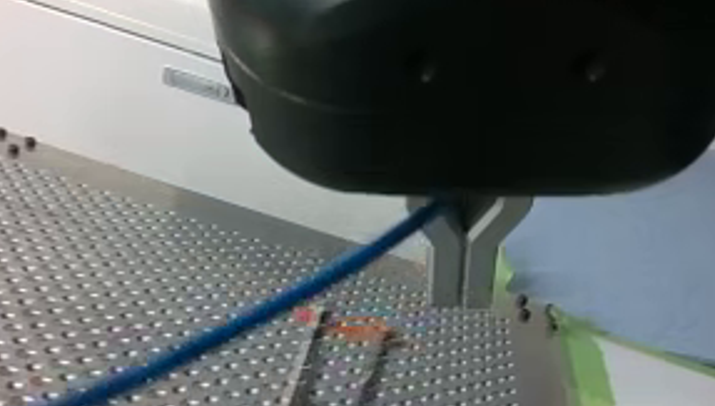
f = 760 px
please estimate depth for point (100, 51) 121.6 centimetres
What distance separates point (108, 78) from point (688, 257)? 89.5 centimetres
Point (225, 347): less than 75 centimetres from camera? yes
